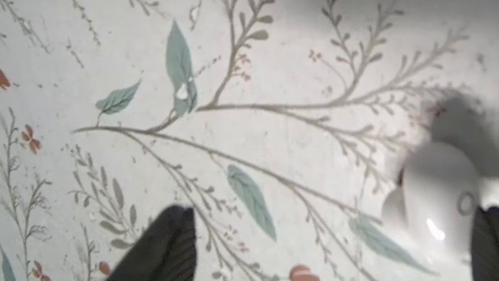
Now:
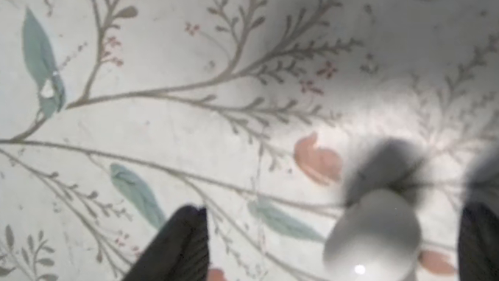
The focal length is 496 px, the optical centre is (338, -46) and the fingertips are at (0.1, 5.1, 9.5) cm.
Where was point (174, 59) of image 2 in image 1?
[296, 80]
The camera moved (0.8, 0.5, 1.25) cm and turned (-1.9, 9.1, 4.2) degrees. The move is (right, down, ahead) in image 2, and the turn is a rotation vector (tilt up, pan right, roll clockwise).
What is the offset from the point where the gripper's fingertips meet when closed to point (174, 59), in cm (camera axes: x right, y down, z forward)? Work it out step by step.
In image 1: (296, 80)
Lens distortion: small
With the camera's turn undone = (296, 80) rotated by (1.9, -9.1, -4.2) degrees = (225, 71)
Parallax in x = 225 - 174 = 51 px
Pixels from centre = 225 - 338 = -113 px
Depth = (focal length × move right - pixels from centre × move ahead) / parallax = (496 × 0.8 - (-113) × 1.25) / 51 = (396.8 - (-141.25)) / 51 = 538.05 / 51 = 10.5 cm
Right of the camera = (x - centre x) × depth / focal length = (174 - 338) × 10.5 / 496 = -3.5 cm
Down from the camera = (y - centre y) × depth / focal length = (59 - (-46)) × 10.5 / 496 = 2.2 cm
Offset = (right, down, depth) - fingertips = (-3.5, 2.2, 10.5) - (0.1, 5.1, 9.5) = (-3.6, -2.9, 1.0) cm
Between the fingers? no
